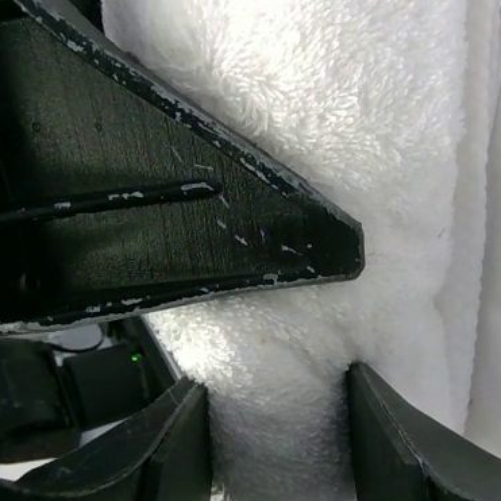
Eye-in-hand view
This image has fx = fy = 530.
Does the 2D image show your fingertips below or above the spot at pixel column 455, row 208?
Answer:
below
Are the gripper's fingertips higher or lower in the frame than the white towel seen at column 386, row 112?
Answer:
lower
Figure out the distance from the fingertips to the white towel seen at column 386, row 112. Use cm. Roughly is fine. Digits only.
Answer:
7
